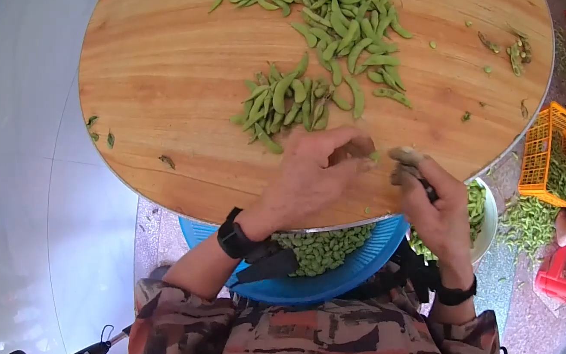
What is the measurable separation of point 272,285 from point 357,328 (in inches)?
7.11

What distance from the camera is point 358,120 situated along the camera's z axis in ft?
1.079

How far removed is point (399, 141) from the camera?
0.322 metres

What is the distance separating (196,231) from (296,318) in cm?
22.9

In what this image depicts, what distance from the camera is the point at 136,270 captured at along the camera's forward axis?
1301 mm

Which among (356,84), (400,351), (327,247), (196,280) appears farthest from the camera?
(327,247)

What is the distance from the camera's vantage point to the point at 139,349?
0.745 ft

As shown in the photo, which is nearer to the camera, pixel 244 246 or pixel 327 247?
pixel 244 246

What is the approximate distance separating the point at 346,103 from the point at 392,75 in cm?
7.7

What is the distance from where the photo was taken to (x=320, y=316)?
0.959 ft

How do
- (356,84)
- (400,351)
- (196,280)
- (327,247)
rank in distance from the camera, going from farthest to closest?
(327,247) > (356,84) > (196,280) > (400,351)

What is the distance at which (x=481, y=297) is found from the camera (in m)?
0.883

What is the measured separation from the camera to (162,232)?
4.107 feet

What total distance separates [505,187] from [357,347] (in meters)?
1.180

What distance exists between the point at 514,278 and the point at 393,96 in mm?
1268

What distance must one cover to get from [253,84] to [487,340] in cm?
50.9

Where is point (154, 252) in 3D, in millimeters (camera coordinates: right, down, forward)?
(-706, 386, 1261)

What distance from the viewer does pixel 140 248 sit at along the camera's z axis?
128.7 cm

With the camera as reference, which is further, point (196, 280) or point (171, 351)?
point (196, 280)

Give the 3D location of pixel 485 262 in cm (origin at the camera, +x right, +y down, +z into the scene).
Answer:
(89.8, 38.6, 88.8)

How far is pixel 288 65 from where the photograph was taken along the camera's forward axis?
1.146ft

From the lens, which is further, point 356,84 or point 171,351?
point 356,84

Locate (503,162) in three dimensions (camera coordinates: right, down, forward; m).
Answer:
(1.013, -0.086, 0.912)
